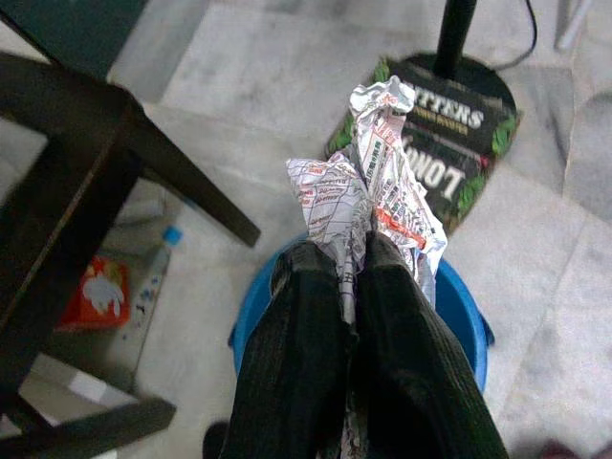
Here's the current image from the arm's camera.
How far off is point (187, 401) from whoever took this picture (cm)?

67.8 cm.

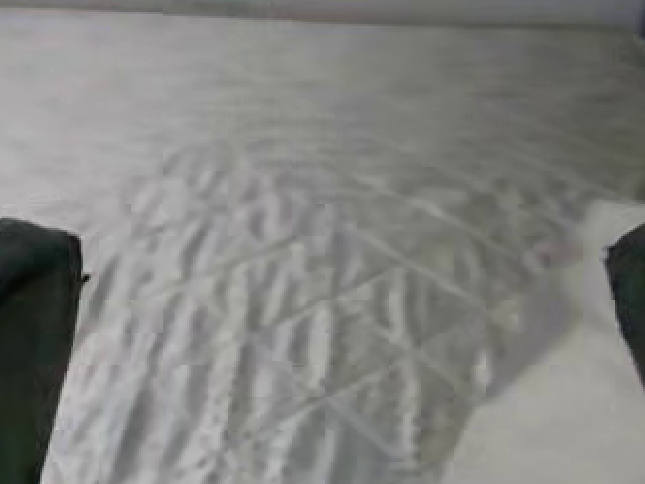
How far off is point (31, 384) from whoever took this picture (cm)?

8.7 cm.

